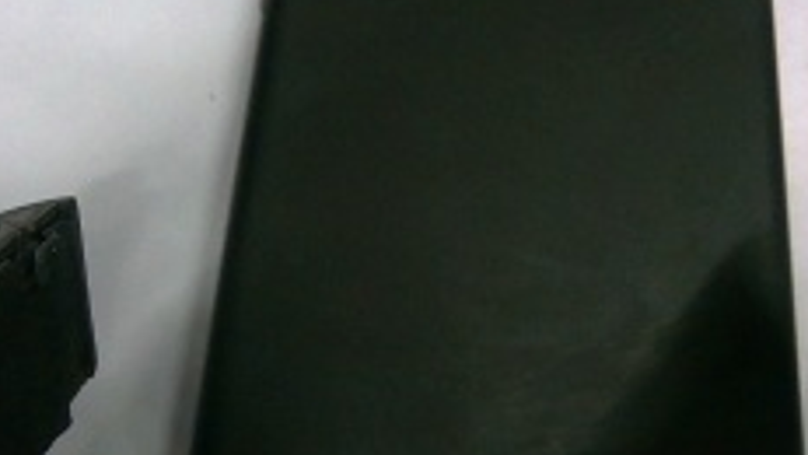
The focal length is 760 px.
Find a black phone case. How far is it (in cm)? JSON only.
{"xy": [498, 442], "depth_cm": 8.6}
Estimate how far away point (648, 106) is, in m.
0.10
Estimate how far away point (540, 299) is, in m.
0.09
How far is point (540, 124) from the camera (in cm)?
9.7
